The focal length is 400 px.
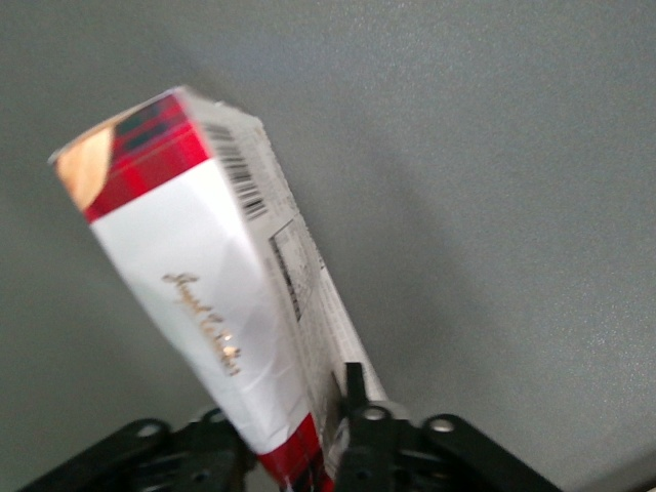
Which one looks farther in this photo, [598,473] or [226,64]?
[598,473]

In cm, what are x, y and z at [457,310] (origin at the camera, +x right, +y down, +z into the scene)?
(5.8, 2.7, 18.2)

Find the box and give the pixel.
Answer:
[204, 297]

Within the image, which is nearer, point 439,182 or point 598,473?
point 439,182

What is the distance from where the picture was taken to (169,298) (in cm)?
9.0

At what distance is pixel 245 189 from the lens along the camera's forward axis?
0.328 feet

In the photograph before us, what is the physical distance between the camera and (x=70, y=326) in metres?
0.197

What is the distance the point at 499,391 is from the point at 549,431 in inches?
1.31

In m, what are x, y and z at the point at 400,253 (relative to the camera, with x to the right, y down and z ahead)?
(0.031, 0.001, 0.177)

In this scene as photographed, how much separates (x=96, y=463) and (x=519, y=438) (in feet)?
0.603

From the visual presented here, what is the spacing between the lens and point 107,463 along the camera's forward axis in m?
0.095

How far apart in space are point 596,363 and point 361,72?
6.62 inches

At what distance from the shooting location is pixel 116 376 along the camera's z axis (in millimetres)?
202

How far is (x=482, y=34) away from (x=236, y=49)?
0.323 ft

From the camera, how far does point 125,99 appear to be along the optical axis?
17.0 centimetres

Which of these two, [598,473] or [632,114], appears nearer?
[632,114]

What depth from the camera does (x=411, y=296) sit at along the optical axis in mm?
182

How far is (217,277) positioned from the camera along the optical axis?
9.1 cm
